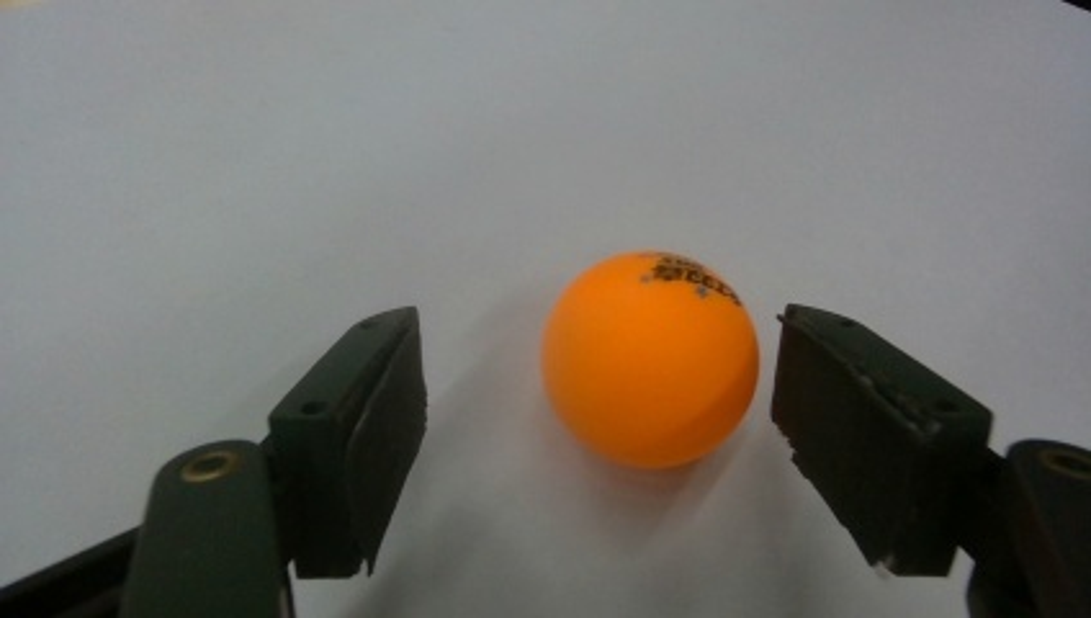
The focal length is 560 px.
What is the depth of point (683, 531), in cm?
10.9
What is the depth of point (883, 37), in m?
0.225
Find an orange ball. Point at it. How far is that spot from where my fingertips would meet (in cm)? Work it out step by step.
Where the fingertips would meet: pixel (593, 346), depth ~ 11.4 cm
Orange ball: pixel (649, 341), depth ~ 8.9 cm
Ahead = object depth - fingertip depth = 8.9 - 11.4 = -2.5 cm
Right of the fingertips ~ 0.7 cm
Down from the fingertips ~ -0.2 cm
Total distance = sqrt(ahead**2 + right**2 + down**2) = sqrt((-2.5)**2 + 0.7**2 + (-0.2)**2) = 2.6 cm
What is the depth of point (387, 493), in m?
0.077
